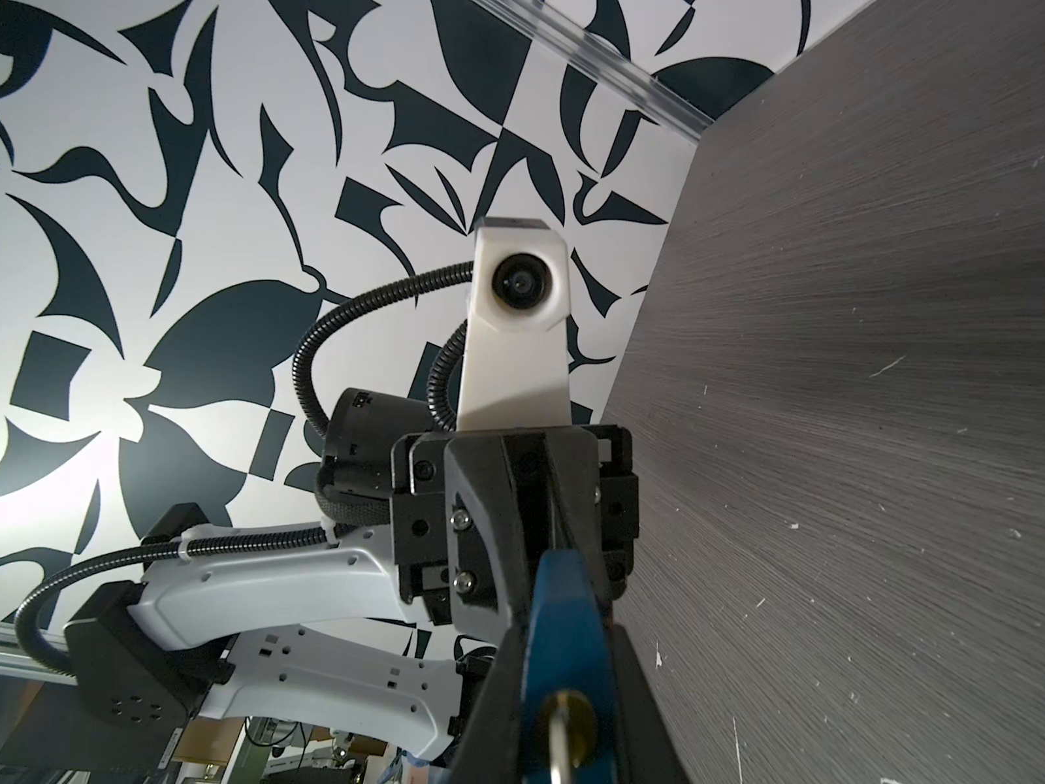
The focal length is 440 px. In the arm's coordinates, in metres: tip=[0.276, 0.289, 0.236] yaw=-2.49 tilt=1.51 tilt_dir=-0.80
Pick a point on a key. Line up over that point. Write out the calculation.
Key: pixel (562, 737)
Spot straight below the gripper: right of the picture
Offset right in the picture ≈ 0.022 m (measured parallel to the ground, though from here the point appears left of the landing spot)
Offset up in the picture ≈ -0.024 m
Picture right, in the arm's axes = (cos(yaw), sin(yaw)) = (cos(-2.49), sin(-2.49)) = (-0.795, -0.606)
Picture up, in the arm's axes = (-sin(yaw), cos(yaw)) = (0.606, -0.795)
Move = offset right × picture right + offset up × picture up = 0.022 × (-0.795, -0.606) + (-0.024) × (0.606, -0.795) = (-0.032, 0.006) m
New position = tip + move = (0.276, 0.289) + (-0.032, 0.006) = (0.244, 0.295) m
Length of the move = √((-0.032)² + 0.006²) = 0.033 m
Lined up already (within 0.02 m)? 0.033 ≥ 0.02, so no
